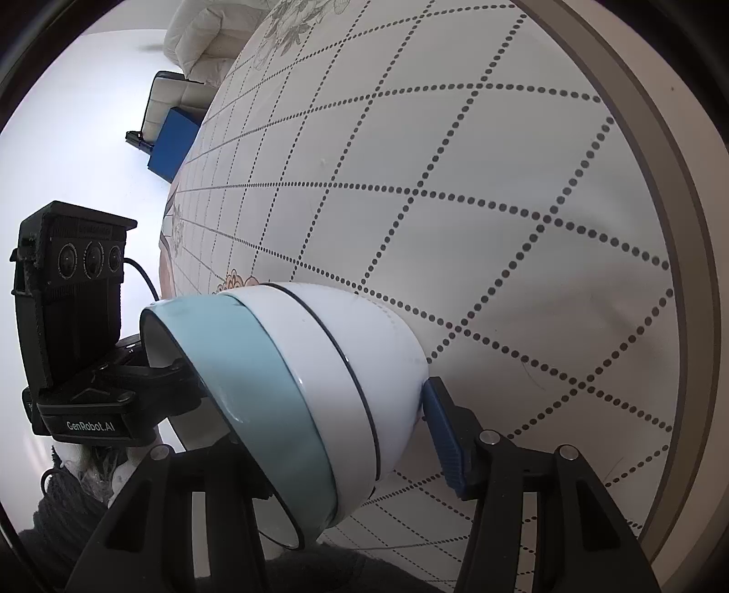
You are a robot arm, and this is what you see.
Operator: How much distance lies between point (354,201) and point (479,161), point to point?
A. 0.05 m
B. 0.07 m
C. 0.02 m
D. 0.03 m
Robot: B
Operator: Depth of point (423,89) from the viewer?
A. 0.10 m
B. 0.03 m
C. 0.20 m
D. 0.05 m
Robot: A
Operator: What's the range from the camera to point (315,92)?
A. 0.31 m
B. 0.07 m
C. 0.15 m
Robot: C
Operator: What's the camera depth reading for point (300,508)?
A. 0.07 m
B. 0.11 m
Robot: A
